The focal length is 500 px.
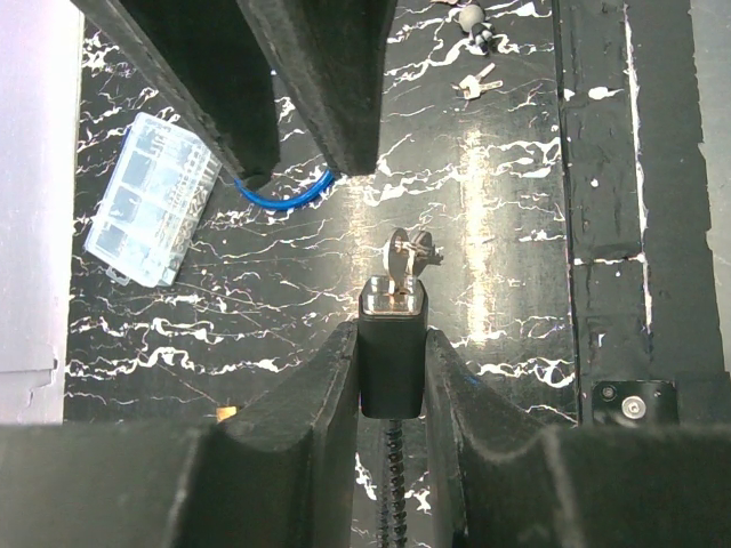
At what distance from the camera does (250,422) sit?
78 millimetres

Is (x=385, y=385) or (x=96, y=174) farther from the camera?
(x=96, y=174)

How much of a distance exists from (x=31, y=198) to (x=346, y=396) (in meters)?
0.81

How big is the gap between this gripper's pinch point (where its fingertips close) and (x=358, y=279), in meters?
0.41

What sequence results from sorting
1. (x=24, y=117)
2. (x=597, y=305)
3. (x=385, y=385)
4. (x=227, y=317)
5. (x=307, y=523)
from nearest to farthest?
(x=307, y=523) → (x=385, y=385) → (x=597, y=305) → (x=227, y=317) → (x=24, y=117)

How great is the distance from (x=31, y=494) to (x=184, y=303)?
664 mm

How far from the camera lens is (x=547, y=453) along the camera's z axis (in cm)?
3.9

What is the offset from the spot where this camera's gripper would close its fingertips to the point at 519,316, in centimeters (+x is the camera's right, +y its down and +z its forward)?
(14.4, 2.3, 32.9)

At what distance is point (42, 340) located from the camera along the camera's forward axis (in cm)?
74.5

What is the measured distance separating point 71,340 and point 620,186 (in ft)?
2.47

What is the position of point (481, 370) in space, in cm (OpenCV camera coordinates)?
(11.7, 9.7, 48.8)

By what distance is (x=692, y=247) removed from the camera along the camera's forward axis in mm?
419

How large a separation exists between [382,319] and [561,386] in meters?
0.39

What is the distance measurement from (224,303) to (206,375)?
0.09 meters

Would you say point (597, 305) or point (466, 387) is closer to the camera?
point (466, 387)

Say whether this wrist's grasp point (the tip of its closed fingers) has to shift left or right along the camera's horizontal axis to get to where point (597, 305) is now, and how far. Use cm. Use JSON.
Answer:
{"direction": "right", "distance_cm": 21.1}

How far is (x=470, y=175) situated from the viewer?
515 mm

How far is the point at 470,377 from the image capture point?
0.332ft

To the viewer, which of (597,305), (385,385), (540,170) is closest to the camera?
(385,385)

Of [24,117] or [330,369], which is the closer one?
[330,369]

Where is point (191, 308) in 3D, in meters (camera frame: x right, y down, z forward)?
(-0.224, 0.045, 0.654)

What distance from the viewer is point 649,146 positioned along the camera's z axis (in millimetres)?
444

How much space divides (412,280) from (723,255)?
407 mm

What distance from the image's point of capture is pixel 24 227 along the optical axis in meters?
0.73

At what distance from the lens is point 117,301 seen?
71.3 cm

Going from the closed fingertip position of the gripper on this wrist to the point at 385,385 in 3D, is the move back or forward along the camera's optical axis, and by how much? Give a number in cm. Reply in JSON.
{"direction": "back", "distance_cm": 2.0}

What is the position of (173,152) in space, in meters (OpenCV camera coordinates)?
(-0.245, -0.155, 0.648)
